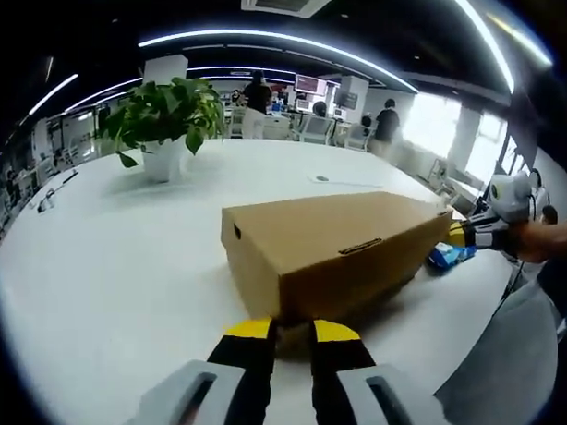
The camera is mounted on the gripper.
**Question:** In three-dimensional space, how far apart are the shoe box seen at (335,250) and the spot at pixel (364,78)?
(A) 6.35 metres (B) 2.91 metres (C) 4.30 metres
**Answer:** A

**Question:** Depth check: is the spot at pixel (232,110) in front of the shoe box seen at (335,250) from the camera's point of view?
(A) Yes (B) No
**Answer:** B

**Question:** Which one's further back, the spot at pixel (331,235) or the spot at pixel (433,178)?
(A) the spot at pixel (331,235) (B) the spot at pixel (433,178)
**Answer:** B

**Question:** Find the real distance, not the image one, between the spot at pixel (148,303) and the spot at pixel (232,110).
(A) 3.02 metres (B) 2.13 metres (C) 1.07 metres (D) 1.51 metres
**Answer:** A

